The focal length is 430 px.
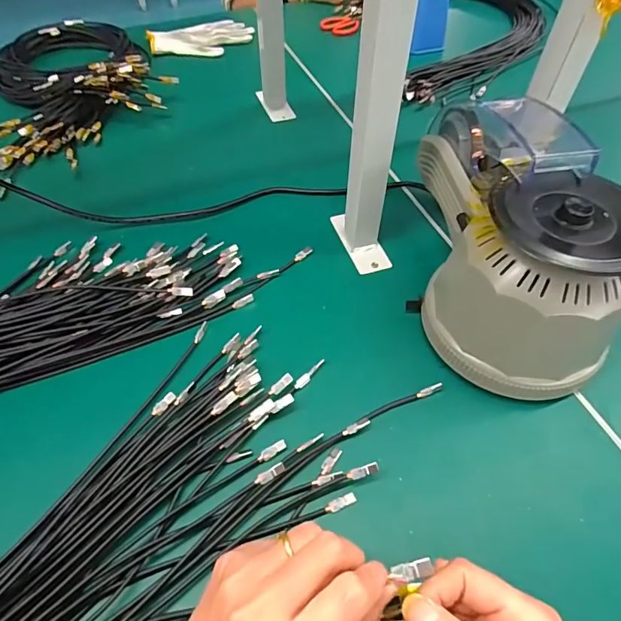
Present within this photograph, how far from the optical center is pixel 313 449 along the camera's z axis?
34.7cm

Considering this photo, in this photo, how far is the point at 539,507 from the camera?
1.072 feet

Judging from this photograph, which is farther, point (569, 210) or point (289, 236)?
point (289, 236)

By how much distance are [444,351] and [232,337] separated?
7.84 inches

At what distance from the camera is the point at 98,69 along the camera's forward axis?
0.640 m

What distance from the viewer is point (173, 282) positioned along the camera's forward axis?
1.477 ft

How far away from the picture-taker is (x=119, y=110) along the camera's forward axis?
66.6 cm

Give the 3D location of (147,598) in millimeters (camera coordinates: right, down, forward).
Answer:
(-109, 193, 289)

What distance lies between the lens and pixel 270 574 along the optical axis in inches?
7.75

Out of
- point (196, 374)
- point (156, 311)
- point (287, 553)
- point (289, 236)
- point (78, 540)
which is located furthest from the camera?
point (289, 236)

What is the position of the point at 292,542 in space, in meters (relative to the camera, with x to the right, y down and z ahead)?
(-0.009, 0.113, 0.210)

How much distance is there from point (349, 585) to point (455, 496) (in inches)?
6.91

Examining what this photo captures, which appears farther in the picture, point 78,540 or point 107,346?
point 107,346

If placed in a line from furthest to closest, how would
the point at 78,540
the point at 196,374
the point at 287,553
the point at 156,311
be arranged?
the point at 156,311 > the point at 196,374 > the point at 78,540 > the point at 287,553

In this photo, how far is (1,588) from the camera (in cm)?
28.5

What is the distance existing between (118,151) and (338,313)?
1.439 ft

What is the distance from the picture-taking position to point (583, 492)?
33.0cm

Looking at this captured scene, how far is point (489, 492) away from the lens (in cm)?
33.4

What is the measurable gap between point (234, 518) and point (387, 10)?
38.4 cm

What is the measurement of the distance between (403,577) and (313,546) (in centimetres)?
5.3

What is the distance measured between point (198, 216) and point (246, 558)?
41.3 cm

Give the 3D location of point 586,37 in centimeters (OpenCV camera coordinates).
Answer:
(23.7, -23.5, 36.9)

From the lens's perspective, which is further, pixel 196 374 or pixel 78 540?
pixel 196 374
